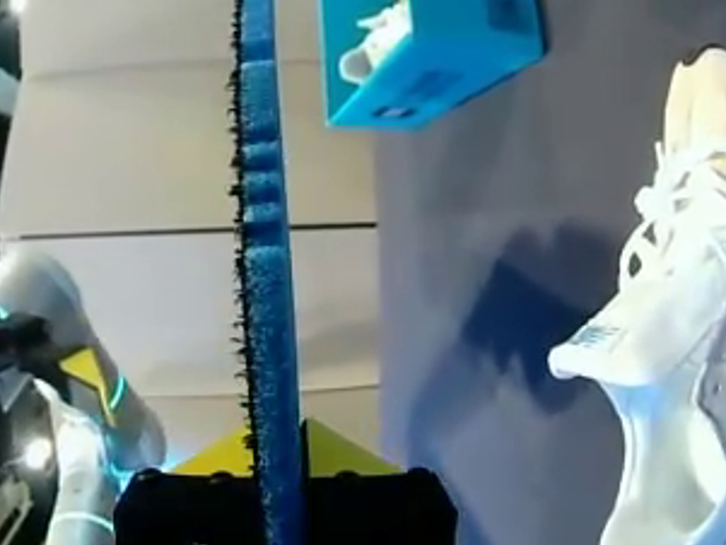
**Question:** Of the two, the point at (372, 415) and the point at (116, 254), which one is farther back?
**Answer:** the point at (372, 415)

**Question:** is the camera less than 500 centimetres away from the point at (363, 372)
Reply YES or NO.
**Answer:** YES

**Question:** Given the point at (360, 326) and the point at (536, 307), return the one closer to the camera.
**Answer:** the point at (536, 307)

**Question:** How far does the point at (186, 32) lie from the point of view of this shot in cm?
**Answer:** roughly 168 centimetres

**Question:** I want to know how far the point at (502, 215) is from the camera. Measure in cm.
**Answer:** roughly 55 centimetres

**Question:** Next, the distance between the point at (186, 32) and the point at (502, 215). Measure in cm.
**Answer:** roughly 163 centimetres

